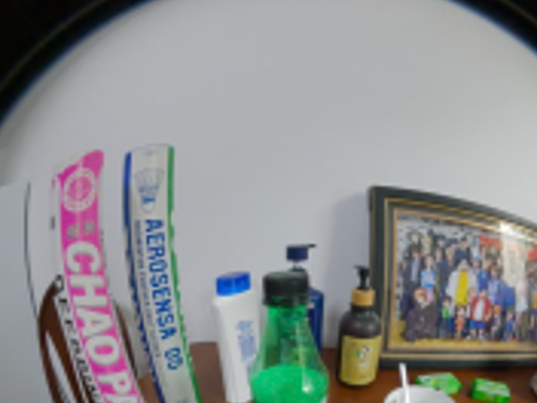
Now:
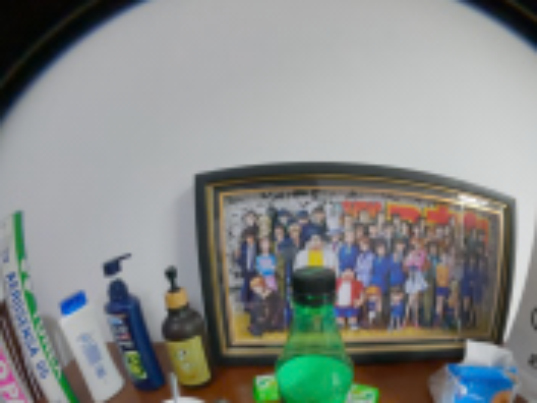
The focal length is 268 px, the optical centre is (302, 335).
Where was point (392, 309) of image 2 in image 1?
[506, 324]
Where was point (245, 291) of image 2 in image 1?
[405, 300]
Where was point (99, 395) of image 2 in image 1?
[241, 396]
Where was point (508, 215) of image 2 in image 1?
out of view
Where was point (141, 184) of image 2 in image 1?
[295, 180]
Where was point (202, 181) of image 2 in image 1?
[382, 194]
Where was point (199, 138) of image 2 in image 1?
[361, 151]
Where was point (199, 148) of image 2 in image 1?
[361, 160]
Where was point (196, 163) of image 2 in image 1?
[358, 174]
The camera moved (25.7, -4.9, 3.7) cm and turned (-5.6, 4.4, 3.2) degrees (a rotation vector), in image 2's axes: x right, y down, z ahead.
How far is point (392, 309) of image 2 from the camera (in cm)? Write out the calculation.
In image 1: (506, 324)
Lens distortion: too large to triangulate
Depth by eye ≈ 46.1 cm
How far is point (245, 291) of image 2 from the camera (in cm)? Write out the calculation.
In image 1: (405, 300)
Lens distortion: too large to triangulate
Depth by eye ≈ 45.0 cm
